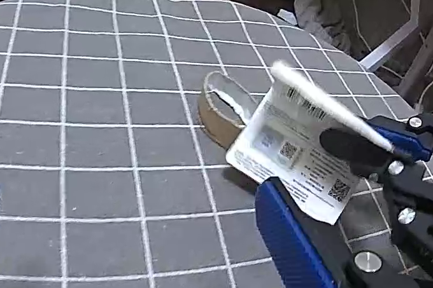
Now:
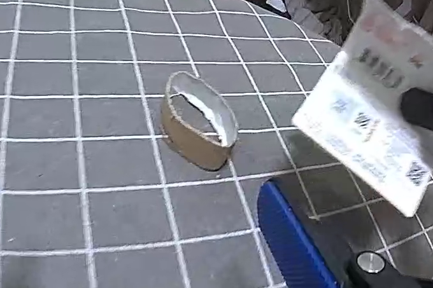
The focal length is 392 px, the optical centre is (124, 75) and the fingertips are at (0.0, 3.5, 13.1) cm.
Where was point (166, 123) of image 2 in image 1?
[203, 114]
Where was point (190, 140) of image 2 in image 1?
[224, 129]
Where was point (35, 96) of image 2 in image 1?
[88, 89]
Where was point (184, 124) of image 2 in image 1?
[220, 115]
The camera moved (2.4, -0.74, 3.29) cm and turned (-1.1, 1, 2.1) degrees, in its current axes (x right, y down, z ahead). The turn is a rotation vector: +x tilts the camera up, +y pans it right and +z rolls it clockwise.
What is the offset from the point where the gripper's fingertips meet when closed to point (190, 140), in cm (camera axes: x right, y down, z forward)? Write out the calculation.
Match in image 1: (224, 129)
Lens distortion: too large to triangulate
Depth ~ 20.1 cm
Right of the camera = (x - centre x) * depth / focal length = (190 - 124) * 20.1 / 392 = 3.4 cm
Down from the camera = (y - centre y) * depth / focal length = (140 - 75) * 20.1 / 392 = 3.3 cm
Offset = (right, down, depth) - fingertips = (3.4, 3.3, 20.1) - (0.0, 3.5, 13.1) = (3.4, -0.2, 7.0) cm
Would closing now pinch that exact spot? no
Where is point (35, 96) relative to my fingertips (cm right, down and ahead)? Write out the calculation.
Match in image 1: (88, 89)
Lens distortion: small
Without the rotation = (88, 89) rotated by (1.1, -1, -2.1) degrees = (82, 83)
Disparity in x = 82 - 35 = 47 px
Pixels from centre = 82 - 124 = -42 px
Depth = (focal length * move right - pixels from centre * move ahead) / disparity = (392 * 2.4 - (-42) * 3.29) / 47 = (940.8 - (-138.18)) / 47 = 1078.98 / 47 = 23.0 cm
Right of the camera = (x - centre x) * depth / focal length = (35 - 124) * 23.0 / 392 = -5.2 cm
Down from the camera = (y - centre y) * depth / focal length = (96 - 75) * 23.0 / 392 = 1.2 cm
Offset = (right, down, depth) - fingertips = (-5.2, 1.2, 23.0) - (0.0, 3.5, 13.1) = (-5.2, -2.3, 9.9) cm
Would closing now pinch that exact spot? no
